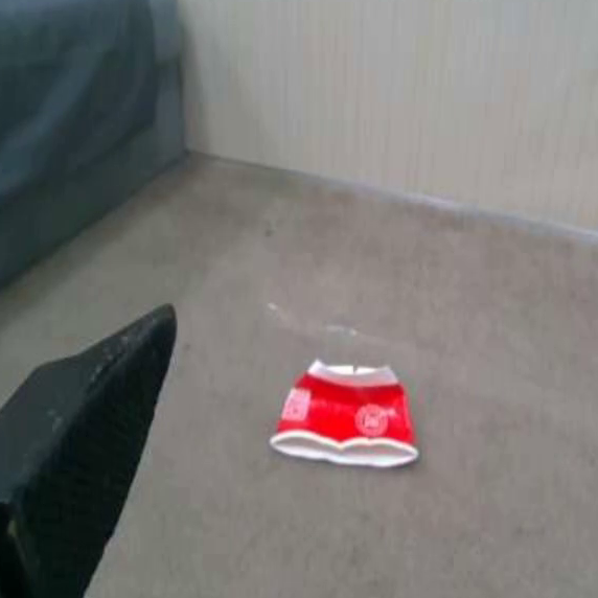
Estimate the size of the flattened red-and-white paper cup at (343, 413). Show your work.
Real span ≈ 15.5 cm
Edge pixels: (283, 409), (411, 419)
Span in pixels = √((411 - 283)² + (419 - 409)²) = 128 px
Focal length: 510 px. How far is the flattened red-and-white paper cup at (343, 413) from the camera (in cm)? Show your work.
Depth = focal length × real span / span in pixels = 510 × 15.5 / 128 = 61.8 cm
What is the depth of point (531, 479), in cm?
58.0
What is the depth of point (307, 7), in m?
1.040
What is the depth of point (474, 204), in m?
1.104
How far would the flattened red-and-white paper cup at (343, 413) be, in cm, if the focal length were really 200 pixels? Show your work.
Depth = focal length × real span / span in pixels = 200 × 15.5 / 128 = 24.2 cm
